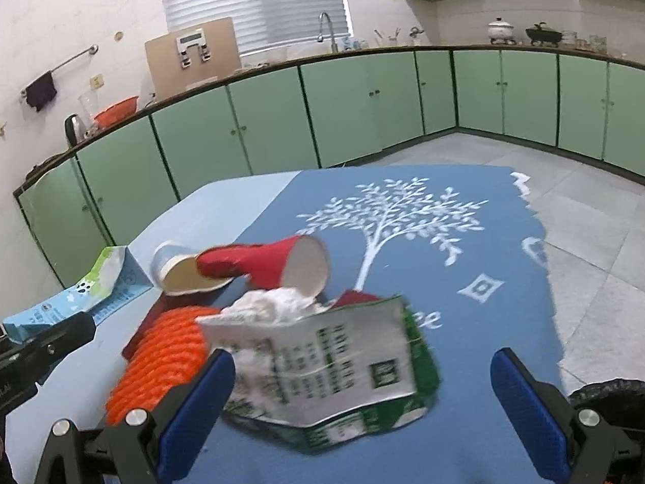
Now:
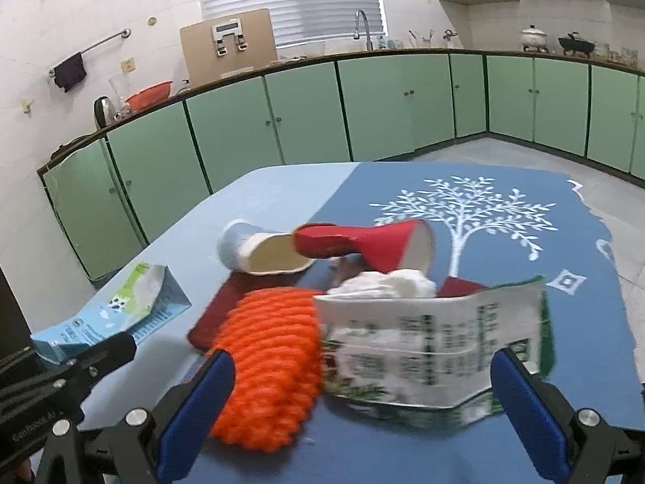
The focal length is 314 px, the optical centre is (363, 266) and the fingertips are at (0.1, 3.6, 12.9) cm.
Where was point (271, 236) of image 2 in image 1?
[182, 259]
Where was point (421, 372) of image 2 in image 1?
[275, 391]
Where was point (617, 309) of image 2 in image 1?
[536, 314]
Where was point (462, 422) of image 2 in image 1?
[330, 440]
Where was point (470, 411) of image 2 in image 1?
[337, 430]
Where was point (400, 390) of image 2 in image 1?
[264, 406]
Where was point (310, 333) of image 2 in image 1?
[200, 351]
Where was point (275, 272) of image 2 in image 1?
[191, 291]
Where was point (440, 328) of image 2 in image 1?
[280, 350]
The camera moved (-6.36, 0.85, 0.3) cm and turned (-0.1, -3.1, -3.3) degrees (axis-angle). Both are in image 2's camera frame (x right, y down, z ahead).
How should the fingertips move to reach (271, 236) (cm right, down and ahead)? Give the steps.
Match in image 1: (182, 259)
Lens distortion: too large to triangulate
Estimated depth ~ 23.2 cm
Right of the camera ~ -7.1 cm
Down from the camera ~ -2.3 cm
From the fingertips = (right, down, depth) - fingertips = (-7.1, -2.3, 23.2) - (0.1, 3.6, 12.9) = (-7.2, -5.9, 10.3) cm
Between the fingers? no
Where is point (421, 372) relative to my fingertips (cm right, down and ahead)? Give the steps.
Match in image 1: (275, 391)
Lens distortion: too large to triangulate
Estimated depth ~ 13.4 cm
Right of the camera ~ 2.6 cm
Down from the camera ~ 4.8 cm
From the fingertips = (right, down, depth) - fingertips = (2.6, 4.8, 13.4) - (0.1, 3.6, 12.9) = (2.5, 1.2, 0.5) cm
Between the fingers? maybe
